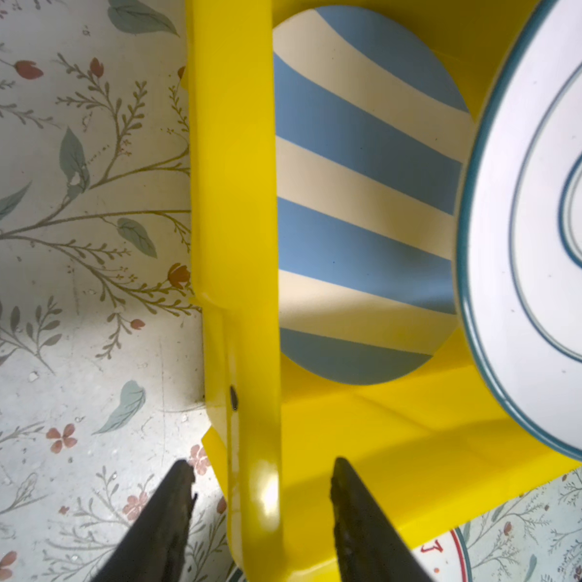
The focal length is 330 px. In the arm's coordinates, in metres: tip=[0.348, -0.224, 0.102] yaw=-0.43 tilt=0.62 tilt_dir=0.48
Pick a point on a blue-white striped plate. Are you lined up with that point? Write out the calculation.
Blue-white striped plate: pixel (372, 114)
Spot straight below the gripper: (256, 480)
Gap right in the image ≈ 0.106 m
Gap up in the image ≈ 0.151 m
Image right, in the arm's axes = (cos(yaw), sin(yaw)) = (cos(-0.43), sin(-0.43)) = (0.909, -0.417)
Image up, in the arm's axes = (-sin(yaw), cos(yaw)) = (0.417, 0.909)
Move = gap right × image right + gap up × image up = 0.106 × (0.909, -0.417) + 0.151 × (0.417, 0.909) = (0.159, 0.093) m
Goal = tip + move = (0.348, -0.224) + (0.159, 0.093) = (0.507, -0.131) m
Length of the move = √(0.159² + 0.093²) = 0.184 m
Lined up (within 0.02 m)? 0.184 ≥ 0.02, so no
